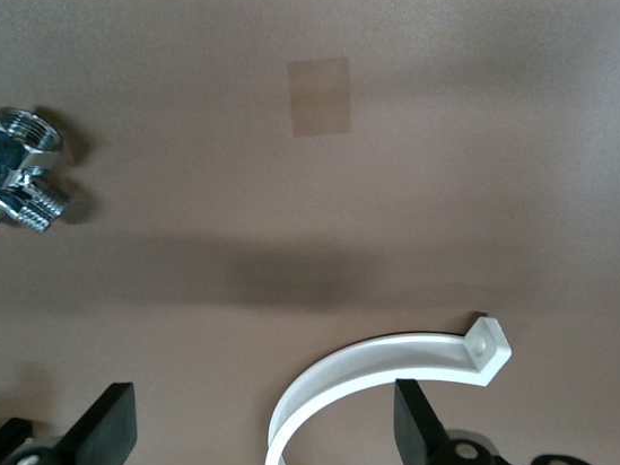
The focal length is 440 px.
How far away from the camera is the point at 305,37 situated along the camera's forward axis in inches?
6.49

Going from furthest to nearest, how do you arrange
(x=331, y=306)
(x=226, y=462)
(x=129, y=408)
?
(x=226, y=462), (x=331, y=306), (x=129, y=408)

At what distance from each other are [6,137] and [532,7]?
20.1 cm

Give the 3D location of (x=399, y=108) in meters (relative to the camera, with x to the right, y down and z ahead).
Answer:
(0.036, -0.050, 0.178)

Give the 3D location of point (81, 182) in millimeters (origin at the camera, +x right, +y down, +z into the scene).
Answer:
(-100, -22, 188)

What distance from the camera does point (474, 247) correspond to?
0.208 metres

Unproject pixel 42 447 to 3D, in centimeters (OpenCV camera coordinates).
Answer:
(-6.8, 5.5, 10.9)

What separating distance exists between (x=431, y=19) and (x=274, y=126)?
72mm

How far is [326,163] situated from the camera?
0.615 ft

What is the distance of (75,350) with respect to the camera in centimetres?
22.8

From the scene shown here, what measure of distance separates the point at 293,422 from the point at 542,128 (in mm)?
181

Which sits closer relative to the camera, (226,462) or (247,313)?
(247,313)

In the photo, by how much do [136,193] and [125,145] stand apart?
22mm

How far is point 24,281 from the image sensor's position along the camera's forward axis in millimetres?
208

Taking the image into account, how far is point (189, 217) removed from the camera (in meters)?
0.196

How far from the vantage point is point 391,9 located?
16.1cm

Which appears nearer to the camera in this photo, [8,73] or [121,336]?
[8,73]

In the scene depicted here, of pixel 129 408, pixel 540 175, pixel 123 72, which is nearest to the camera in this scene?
pixel 129 408

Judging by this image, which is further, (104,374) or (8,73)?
(104,374)

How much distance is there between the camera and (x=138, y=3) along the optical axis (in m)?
0.157

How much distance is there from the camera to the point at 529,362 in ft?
0.786

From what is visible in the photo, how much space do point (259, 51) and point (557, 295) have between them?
18.3 cm

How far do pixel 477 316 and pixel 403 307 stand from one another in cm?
3.8
